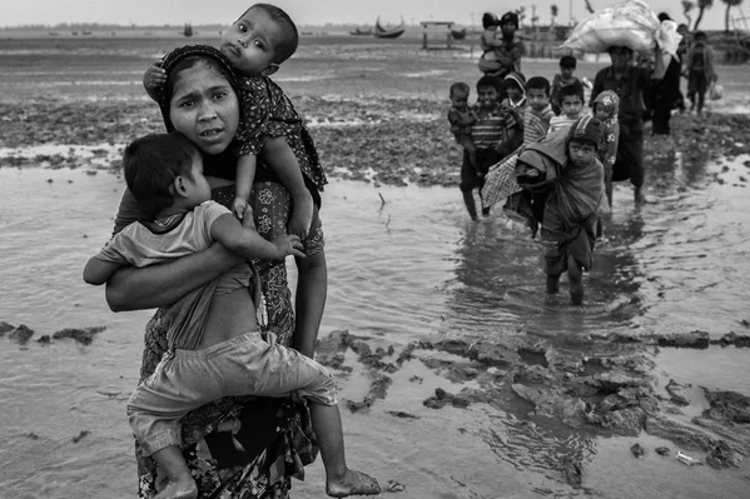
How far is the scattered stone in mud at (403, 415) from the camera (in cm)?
465.8
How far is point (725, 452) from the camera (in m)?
4.176
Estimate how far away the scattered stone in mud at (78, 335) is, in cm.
570.3
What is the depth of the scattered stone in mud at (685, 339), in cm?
563.1
